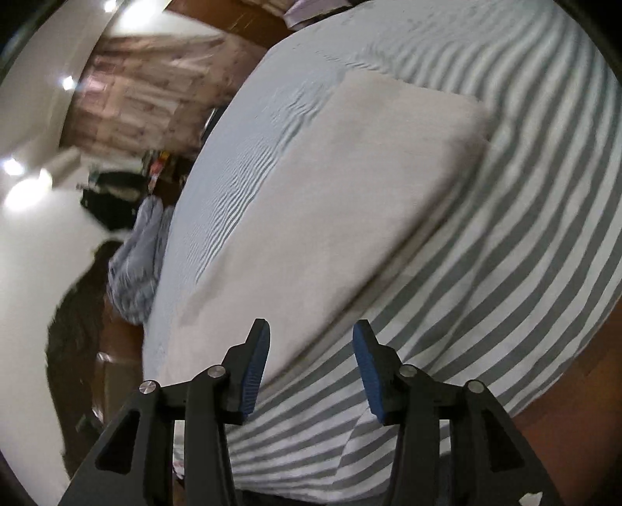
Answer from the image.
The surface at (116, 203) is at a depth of 1822 mm.
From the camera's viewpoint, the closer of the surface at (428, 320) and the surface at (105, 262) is the surface at (428, 320).
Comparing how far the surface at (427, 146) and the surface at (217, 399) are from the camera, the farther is the surface at (427, 146).
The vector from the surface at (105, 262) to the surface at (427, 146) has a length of 2276 mm.
